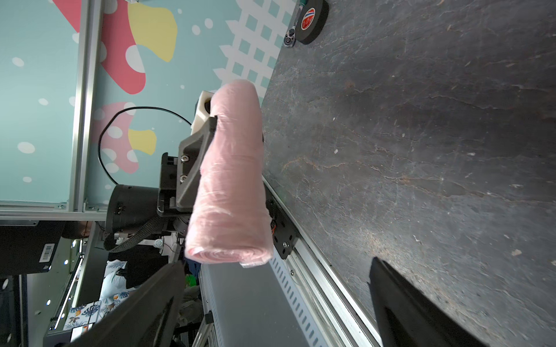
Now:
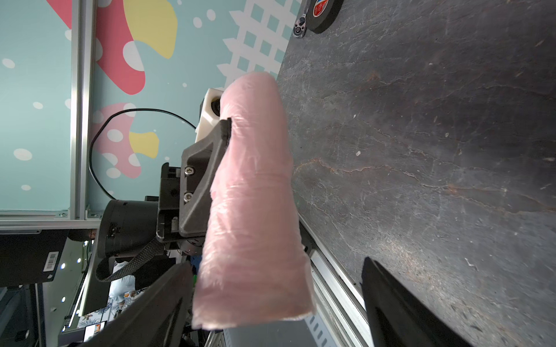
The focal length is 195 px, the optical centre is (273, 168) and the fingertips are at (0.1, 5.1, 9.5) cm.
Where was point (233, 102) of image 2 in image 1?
[220, 104]
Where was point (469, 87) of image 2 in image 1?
[420, 96]
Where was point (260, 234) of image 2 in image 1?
[232, 193]
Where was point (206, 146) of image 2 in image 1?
[198, 138]
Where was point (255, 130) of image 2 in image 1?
[234, 125]
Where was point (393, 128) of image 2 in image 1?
[363, 129]
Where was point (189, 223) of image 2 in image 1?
[184, 198]
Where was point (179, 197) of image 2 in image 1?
[176, 180]
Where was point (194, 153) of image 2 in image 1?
[189, 144]
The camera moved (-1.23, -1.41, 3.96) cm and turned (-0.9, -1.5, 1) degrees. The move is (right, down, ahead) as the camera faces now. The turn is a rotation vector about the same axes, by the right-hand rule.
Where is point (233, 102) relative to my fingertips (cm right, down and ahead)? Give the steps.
Same point in image 1: (220, 104)
Lens distortion: small
Without the rotation = (220, 104) rotated by (0.9, 1.5, -1) degrees = (224, 102)
Parallax in x = 224 − 233 = -9 px, too small to triangulate
Depth ≈ 12.1 cm
Right of the camera ≈ -2.5 cm
Down from the camera ≈ -3.8 cm
From the fingertips = (right, down, depth) − fingertips = (-2.5, -3.8, 12.1) − (0.1, 5.1, 9.5) = (-2.6, -8.9, 2.6) cm
Between the fingers? no
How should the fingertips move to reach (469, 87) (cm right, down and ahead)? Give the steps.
Same point in image 1: (420, 96)
Lens distortion: small
Without the rotation = (420, 96) rotated by (0.9, 1.5, -1) degrees = (428, 88)
Parallax in x = 428 − 469 = -41 px
Pixels from centre = 428 − 273 = 155 px
Depth = (focal length × move right − pixels from centre × move ahead) ÷ parallax = (195 × (-1.23) − 155 × 3.96) ÷ (-41) = (-239.85 − 613.8) ÷ (-41) = -853.65 ÷ (-41) = 20.8 cm
Right of the camera ≈ 21.0 cm
Down from the camera ≈ -8.0 cm
From the fingertips = (right, down, depth) − fingertips = (21.0, -8.0, 20.8) − (0.1, 5.1, 9.5) = (20.9, -13.1, 11.3) cm
Between the fingers? no
